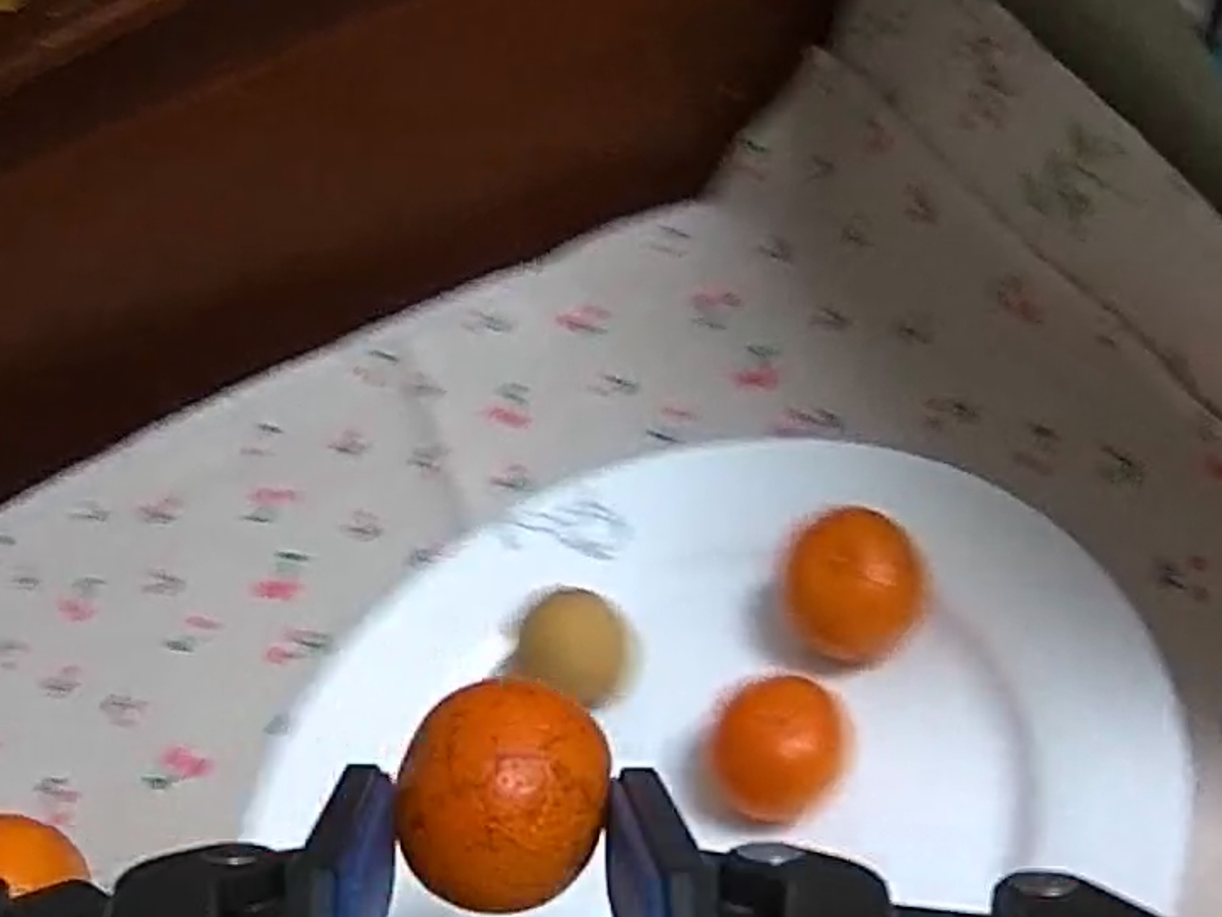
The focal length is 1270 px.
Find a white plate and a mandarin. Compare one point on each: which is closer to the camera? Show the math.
White plate: pixel (1022, 734), depth: about 24.2 cm
Mandarin: pixel (504, 780), depth: about 14.3 cm
Comparison: 14.3 < 24.2
Answer: mandarin
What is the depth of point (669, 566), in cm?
31.4
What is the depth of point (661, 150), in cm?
43.4
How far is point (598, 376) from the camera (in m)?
0.391
